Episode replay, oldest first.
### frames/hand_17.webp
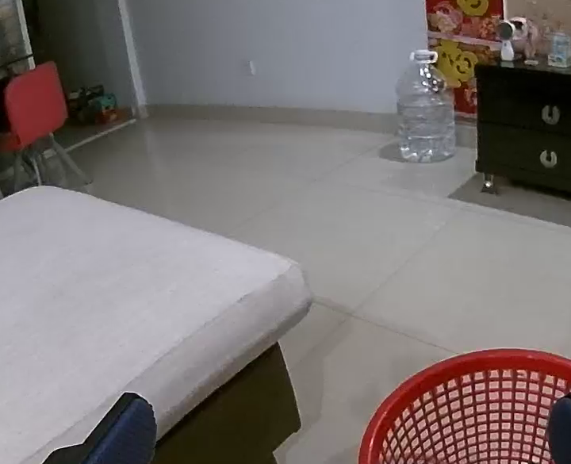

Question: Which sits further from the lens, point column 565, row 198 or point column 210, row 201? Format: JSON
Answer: {"answer": "point column 210, row 201"}

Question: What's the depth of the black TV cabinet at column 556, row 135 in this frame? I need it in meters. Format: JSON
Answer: {"answer_m": 1.26}

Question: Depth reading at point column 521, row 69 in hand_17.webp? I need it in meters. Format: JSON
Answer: {"answer_m": 1.25}

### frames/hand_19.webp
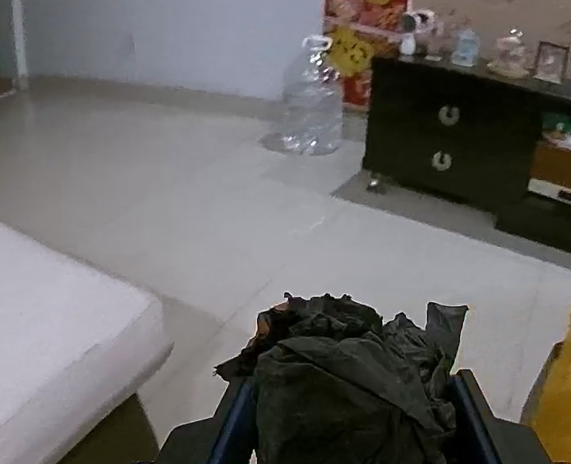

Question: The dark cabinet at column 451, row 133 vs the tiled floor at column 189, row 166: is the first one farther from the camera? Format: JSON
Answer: {"answer": false}

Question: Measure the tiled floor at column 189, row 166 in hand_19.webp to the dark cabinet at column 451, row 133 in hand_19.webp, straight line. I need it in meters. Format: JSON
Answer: {"answer_m": 0.92}

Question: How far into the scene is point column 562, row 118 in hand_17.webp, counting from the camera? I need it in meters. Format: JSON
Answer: {"answer_m": 1.23}

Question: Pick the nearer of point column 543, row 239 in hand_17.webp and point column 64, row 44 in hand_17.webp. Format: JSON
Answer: {"answer": "point column 543, row 239 in hand_17.webp"}

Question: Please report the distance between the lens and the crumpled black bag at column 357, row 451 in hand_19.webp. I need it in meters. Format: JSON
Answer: {"answer_m": 0.08}

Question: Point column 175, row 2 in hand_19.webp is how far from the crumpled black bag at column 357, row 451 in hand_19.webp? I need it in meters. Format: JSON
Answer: {"answer_m": 2.47}

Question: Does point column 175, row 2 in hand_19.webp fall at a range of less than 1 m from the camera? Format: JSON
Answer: {"answer": false}

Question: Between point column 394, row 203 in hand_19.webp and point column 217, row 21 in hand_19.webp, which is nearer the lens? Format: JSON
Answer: {"answer": "point column 394, row 203 in hand_19.webp"}

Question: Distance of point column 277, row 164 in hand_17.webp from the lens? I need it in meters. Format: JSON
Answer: {"answer_m": 2.11}

